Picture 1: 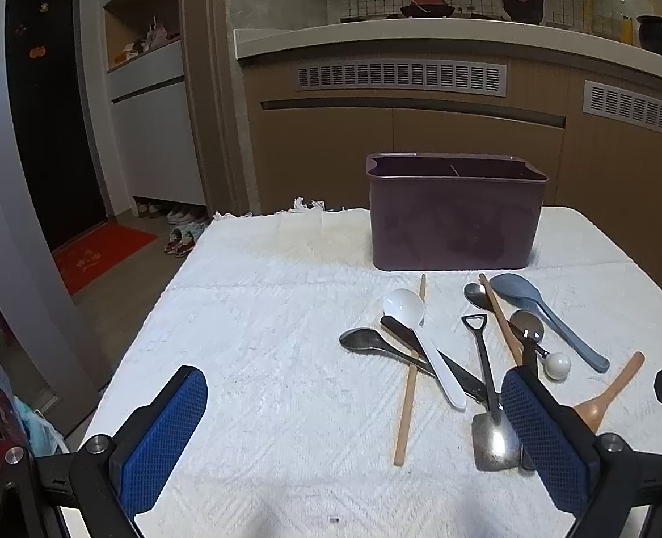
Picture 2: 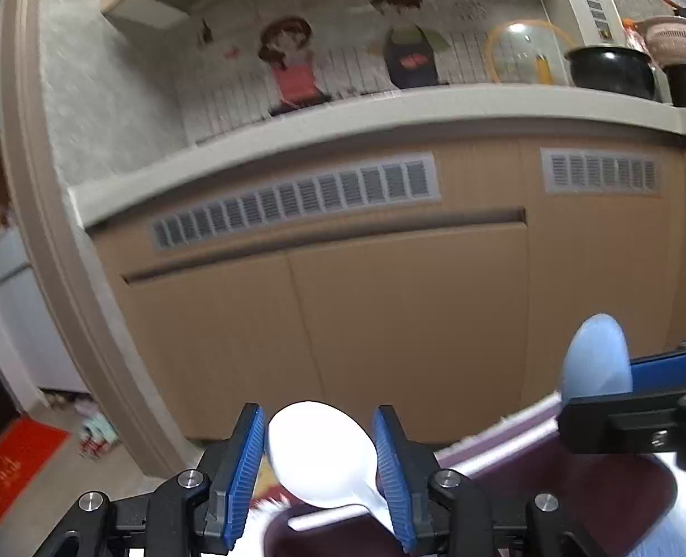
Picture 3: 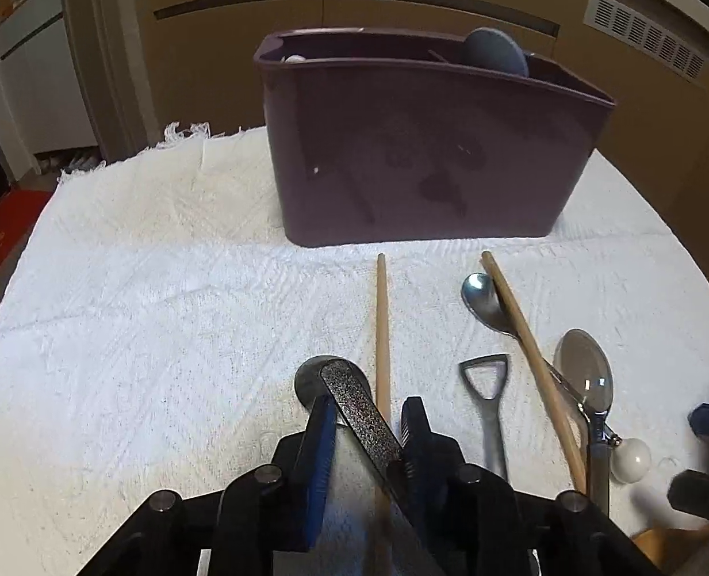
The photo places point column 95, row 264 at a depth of 189 mm.
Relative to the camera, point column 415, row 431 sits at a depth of 108 mm.
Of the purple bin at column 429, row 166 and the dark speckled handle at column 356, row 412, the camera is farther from the purple bin.
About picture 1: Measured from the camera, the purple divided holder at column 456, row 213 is 325 mm away.
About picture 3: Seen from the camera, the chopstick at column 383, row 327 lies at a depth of 165 mm.
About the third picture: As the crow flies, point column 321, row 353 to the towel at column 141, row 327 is 97 mm.
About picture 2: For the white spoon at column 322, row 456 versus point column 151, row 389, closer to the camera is the white spoon at column 322, row 456.
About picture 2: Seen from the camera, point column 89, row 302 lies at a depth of 673 mm.
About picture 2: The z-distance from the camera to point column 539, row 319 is 599 mm.
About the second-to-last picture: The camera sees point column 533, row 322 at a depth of 602 mm.
